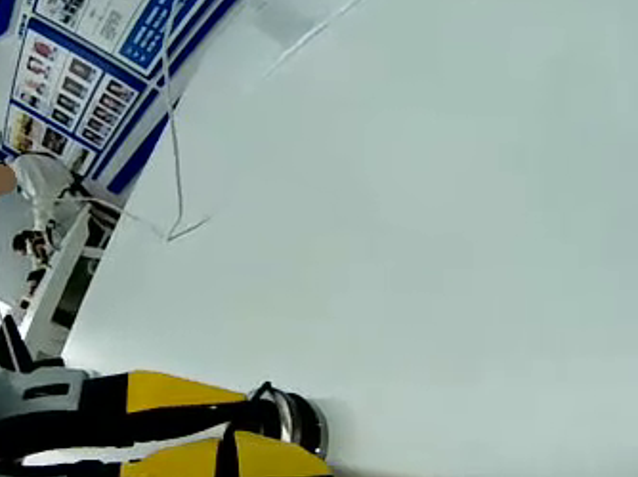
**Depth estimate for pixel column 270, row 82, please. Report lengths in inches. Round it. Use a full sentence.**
Seen from the camera, pixel column 270, row 82 lies at a depth of 16 in.

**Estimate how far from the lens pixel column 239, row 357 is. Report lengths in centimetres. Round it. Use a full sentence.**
Pixel column 239, row 357 is at a depth of 20 cm.

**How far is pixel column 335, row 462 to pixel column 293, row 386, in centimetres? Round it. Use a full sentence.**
The straight-line distance between pixel column 335, row 462 and pixel column 293, row 386 is 4 cm.

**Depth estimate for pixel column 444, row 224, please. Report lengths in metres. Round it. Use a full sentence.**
The distance between the lens and pixel column 444, row 224 is 0.15 m.

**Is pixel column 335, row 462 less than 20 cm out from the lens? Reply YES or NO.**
YES.

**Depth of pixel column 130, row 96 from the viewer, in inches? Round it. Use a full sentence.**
The depth of pixel column 130, row 96 is 105 in.

